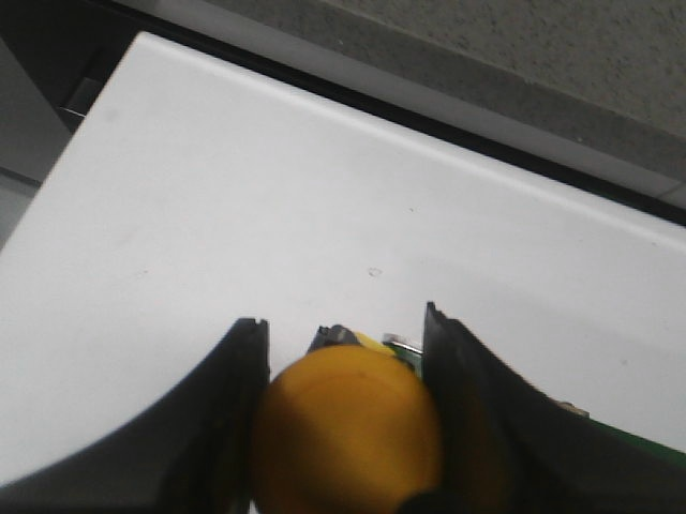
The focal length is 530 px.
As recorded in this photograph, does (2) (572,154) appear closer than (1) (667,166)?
No

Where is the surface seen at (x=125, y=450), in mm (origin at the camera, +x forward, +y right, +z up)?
(64, -26, -26)

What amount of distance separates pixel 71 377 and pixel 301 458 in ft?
0.911

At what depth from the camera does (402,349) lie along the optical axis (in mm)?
276

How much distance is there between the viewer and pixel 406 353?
0.277 metres

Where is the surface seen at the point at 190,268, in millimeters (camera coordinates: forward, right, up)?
(346, -100, -21)

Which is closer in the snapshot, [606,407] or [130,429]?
[130,429]

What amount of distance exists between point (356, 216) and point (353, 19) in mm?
127

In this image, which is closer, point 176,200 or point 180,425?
point 180,425

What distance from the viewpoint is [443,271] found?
36.5 cm

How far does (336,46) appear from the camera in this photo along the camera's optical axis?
344 millimetres

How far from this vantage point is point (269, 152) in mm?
379

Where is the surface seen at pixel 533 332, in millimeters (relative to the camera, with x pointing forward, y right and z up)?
(357, 127, -65)

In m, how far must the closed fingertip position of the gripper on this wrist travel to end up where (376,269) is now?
0.245

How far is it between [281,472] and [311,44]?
12.33 inches

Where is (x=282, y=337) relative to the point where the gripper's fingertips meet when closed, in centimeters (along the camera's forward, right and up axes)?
(22.2, -3.9, -3.3)

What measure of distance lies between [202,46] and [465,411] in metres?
0.380

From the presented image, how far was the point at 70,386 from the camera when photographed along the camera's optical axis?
317mm

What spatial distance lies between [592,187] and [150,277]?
325mm

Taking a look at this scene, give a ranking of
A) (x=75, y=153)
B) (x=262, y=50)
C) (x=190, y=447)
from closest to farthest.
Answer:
(x=190, y=447)
(x=75, y=153)
(x=262, y=50)

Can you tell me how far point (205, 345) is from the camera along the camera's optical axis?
33.2cm

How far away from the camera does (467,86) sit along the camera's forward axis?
0.333 meters

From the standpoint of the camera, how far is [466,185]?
15.30 inches

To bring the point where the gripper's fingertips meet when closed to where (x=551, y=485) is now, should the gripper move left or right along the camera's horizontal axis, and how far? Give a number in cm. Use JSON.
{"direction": "right", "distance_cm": 2.2}

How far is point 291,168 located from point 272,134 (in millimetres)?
30

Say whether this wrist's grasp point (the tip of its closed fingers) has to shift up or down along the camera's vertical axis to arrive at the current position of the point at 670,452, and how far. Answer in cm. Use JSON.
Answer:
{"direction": "down", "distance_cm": 7.7}

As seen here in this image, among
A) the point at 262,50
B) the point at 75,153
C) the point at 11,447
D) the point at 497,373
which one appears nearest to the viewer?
the point at 497,373
